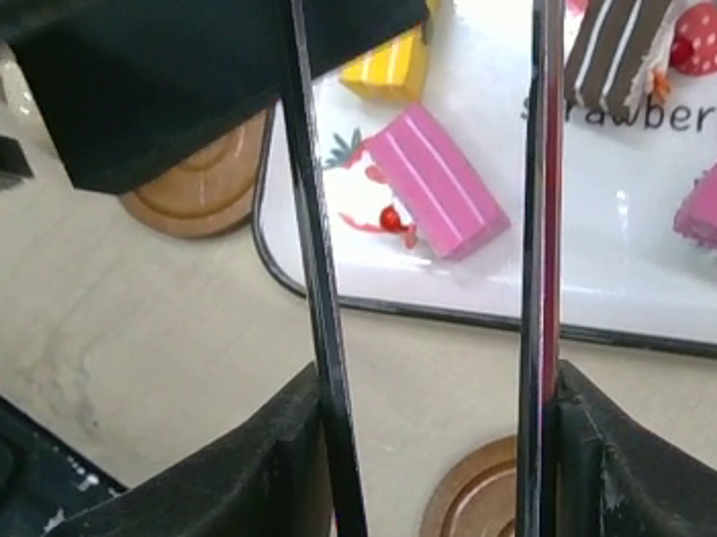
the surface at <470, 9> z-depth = 384 mm.
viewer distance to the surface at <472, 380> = 370 mm.
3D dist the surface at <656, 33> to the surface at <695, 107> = 39 mm.
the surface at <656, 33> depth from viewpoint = 328 mm.
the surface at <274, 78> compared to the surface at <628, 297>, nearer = The surface at <274, 78>.
